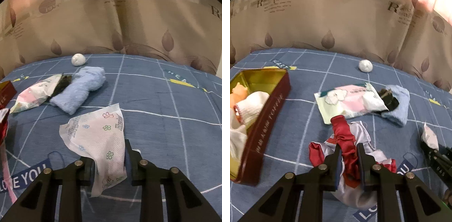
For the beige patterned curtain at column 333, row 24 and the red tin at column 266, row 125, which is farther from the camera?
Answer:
The beige patterned curtain
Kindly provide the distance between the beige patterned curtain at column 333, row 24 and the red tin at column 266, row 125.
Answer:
15.2 inches
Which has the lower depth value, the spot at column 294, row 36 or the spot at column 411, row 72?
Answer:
The spot at column 294, row 36
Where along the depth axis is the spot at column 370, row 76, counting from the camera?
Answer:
13.1 inches
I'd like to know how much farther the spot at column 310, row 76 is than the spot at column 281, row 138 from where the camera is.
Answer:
4.8 inches
